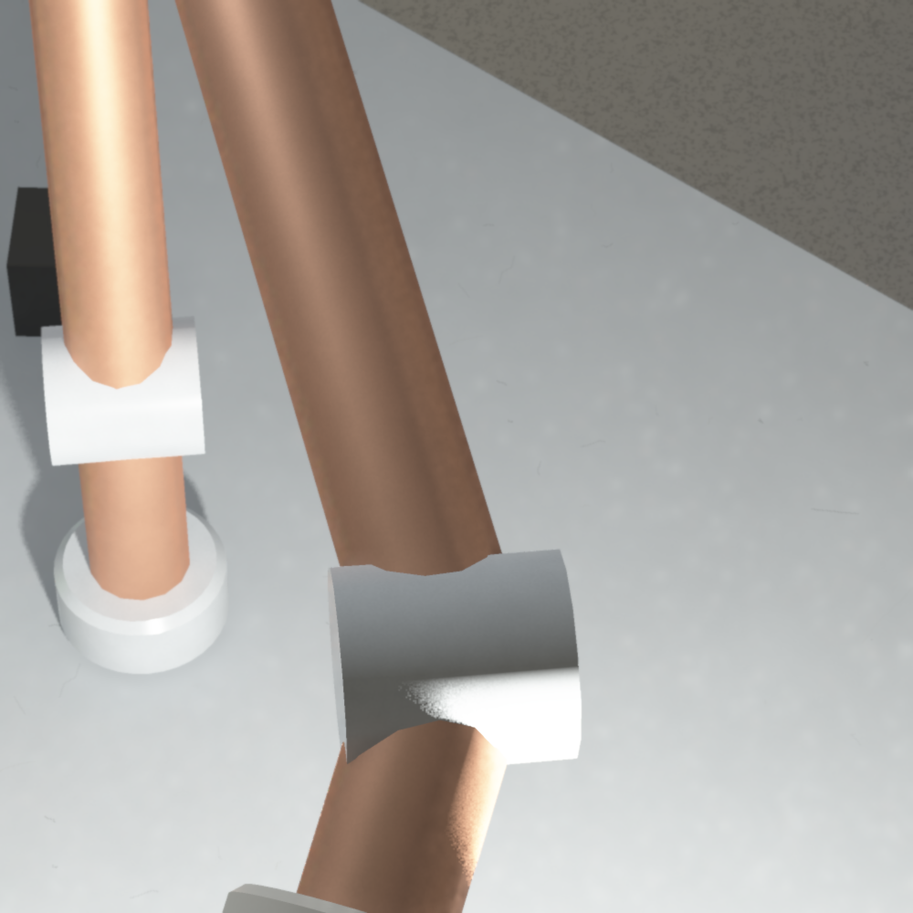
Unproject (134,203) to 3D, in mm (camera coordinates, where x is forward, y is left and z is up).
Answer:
(1227, 118, 93)

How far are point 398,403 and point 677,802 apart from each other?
0.53 m

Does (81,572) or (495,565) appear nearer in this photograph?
(495,565)

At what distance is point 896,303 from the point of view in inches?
60.33

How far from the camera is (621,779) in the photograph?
1364mm

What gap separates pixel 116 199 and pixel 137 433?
106 millimetres

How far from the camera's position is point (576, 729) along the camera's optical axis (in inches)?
33.18

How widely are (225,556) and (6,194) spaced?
10.42 inches

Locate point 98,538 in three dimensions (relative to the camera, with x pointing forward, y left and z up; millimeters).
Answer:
(1351, 145, -33)

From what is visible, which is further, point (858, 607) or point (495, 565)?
point (858, 607)

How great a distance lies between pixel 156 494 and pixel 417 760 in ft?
1.67

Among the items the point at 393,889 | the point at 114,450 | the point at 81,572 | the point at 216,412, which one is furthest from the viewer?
the point at 216,412

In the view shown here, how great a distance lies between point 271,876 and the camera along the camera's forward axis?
1.33 meters

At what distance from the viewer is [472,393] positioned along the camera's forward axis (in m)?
1.49

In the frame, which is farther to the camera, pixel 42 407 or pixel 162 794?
pixel 42 407

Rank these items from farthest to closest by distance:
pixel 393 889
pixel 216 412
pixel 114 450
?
pixel 216 412 > pixel 114 450 > pixel 393 889

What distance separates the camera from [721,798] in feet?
4.46

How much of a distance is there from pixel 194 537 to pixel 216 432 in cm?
9.3

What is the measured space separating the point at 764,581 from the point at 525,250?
216 mm

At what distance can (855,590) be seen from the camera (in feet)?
4.68

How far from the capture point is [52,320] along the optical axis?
4.927 feet

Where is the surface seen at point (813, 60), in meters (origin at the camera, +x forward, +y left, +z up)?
(2.910, -0.311, 0.345)

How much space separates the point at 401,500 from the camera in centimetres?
85.2
